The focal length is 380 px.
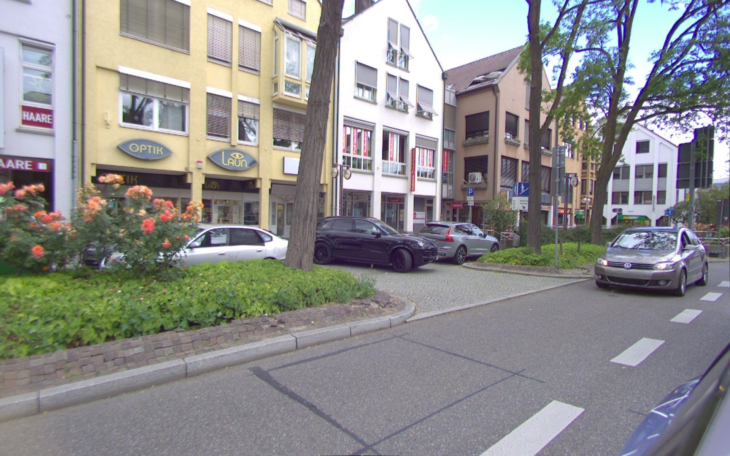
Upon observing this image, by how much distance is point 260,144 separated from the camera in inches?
720

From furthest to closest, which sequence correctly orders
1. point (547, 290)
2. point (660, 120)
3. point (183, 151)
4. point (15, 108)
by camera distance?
point (660, 120) > point (183, 151) > point (15, 108) > point (547, 290)

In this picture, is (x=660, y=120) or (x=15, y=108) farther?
(x=660, y=120)

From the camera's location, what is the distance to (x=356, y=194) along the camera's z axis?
81.7 ft

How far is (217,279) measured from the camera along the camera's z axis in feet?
17.8

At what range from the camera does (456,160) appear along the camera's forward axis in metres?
30.9

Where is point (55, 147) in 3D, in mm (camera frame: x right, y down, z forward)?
(-10730, -2575, 13306)

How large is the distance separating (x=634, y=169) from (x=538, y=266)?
5045 cm

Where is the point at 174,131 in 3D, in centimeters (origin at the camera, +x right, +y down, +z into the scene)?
(-781, -372, 1588)

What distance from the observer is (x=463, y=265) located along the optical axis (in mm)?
13946

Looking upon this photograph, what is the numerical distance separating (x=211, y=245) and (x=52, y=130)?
8.39 metres

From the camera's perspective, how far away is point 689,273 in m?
8.67

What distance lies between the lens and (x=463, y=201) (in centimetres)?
3330

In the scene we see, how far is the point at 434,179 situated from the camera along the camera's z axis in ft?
89.2

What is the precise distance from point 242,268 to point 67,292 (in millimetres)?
2448

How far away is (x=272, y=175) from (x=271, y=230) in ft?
29.7

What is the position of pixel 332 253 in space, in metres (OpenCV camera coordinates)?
(-0.94, 1.00, 13.07)

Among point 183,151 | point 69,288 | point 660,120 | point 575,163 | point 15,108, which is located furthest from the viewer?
point 575,163

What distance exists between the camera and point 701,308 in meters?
6.97

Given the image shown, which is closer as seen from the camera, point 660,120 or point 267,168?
point 267,168

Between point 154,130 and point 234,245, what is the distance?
9.11 m

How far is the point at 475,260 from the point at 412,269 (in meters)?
4.74

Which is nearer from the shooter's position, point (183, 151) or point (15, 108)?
point (15, 108)
